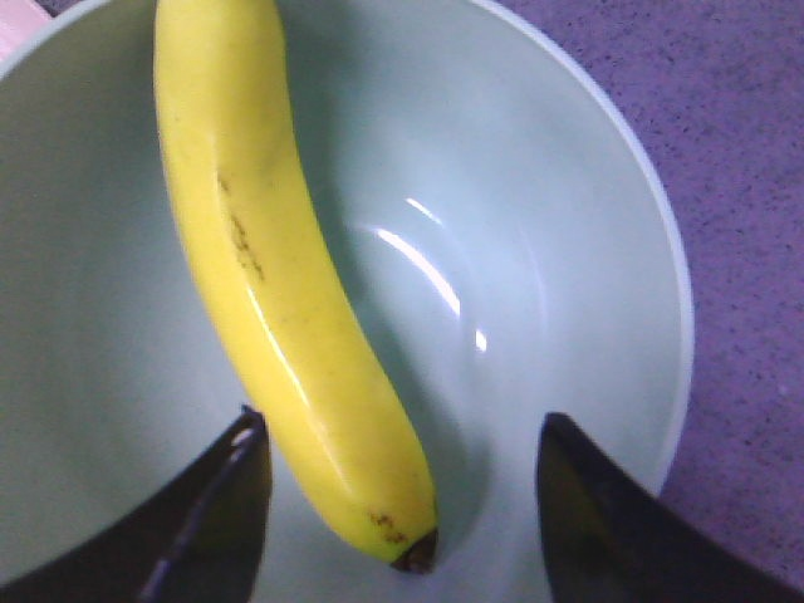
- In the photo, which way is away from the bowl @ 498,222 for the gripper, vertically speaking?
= down
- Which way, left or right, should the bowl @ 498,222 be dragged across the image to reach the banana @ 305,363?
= left
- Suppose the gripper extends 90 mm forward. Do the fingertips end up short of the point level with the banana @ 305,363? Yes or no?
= no
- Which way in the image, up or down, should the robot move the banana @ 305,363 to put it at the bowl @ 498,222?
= up
